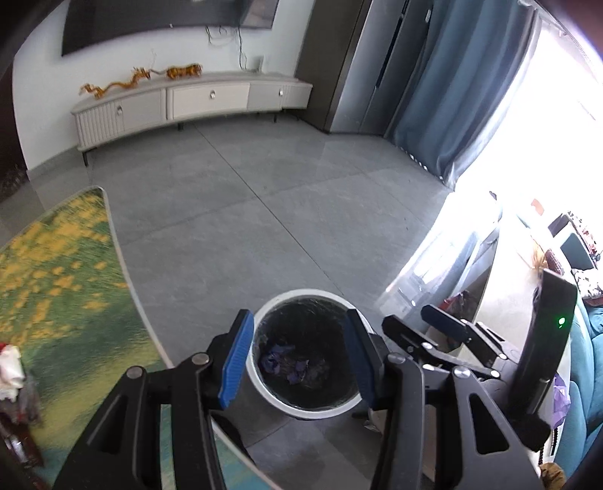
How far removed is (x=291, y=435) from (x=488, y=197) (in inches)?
110.37

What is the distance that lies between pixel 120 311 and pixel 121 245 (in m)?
0.742

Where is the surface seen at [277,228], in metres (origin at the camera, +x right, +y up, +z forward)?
(-0.086, 0.105, 0.932)

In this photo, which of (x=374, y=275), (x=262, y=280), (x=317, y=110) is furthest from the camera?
(x=317, y=110)

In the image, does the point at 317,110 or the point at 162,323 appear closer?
the point at 162,323

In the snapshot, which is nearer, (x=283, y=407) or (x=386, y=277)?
(x=283, y=407)

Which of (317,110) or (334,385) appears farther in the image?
(317,110)

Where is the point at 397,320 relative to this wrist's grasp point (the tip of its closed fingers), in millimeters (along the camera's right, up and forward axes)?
(82, -21, 44)

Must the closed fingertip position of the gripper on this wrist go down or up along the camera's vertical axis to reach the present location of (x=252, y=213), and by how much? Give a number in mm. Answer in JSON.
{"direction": "up", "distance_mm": 206}

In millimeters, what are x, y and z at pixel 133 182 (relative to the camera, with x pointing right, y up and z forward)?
(-840, 362, 918)

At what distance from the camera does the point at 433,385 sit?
0.067 m

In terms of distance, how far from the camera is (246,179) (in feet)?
3.615

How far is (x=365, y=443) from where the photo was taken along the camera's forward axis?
19.13 inches

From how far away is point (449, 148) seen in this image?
5.375 feet

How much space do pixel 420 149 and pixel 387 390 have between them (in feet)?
7.945

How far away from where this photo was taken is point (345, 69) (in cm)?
131.3

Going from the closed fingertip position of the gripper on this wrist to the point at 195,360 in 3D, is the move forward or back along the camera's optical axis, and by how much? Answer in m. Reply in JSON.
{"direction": "back", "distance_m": 0.052}

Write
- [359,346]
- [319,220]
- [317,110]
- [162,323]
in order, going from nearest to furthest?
[359,346] → [162,323] → [319,220] → [317,110]

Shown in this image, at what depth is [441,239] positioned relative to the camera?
1.205 metres

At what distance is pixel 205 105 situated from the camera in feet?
4.076

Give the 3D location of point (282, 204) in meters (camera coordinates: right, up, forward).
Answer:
(-0.071, 0.226, 1.039)

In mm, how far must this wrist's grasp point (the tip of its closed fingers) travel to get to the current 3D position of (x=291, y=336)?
439

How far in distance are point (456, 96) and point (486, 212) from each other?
1206 millimetres

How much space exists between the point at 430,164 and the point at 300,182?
1.543 metres

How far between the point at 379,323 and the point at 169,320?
694 mm

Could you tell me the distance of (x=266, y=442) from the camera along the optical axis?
1.472 feet

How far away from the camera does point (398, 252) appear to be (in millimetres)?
1025
